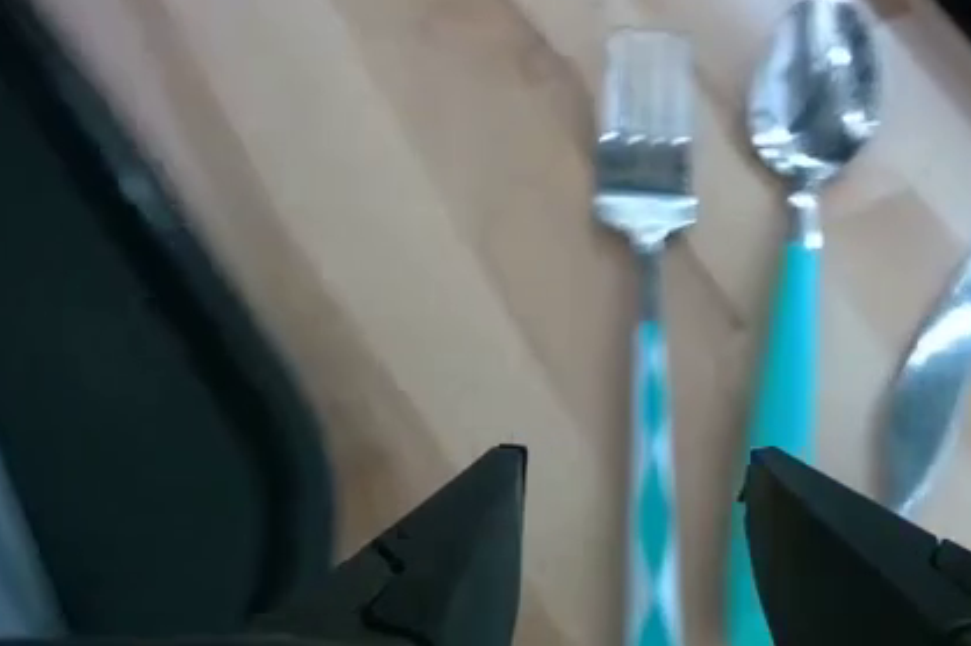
<question>If sunlight bounced off a mirror at the spoon at (804,221) and landed on the fork at (649,342), which way in the frame would the reflected light travel, right or left? Format: JSON</question>
<answer>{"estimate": "left"}</answer>
<question>Would the fork at (649,342) be in the half of this photo touching the neighbouring image if the neighbour went on the right? Format: JSON</question>
<answer>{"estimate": "yes"}</answer>
<question>If this picture were rotated 90 degrees clockwise, which of the fork at (649,342) or the spoon at (804,221) would be further left? Format: JSON</question>
<answer>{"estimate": "the fork"}</answer>
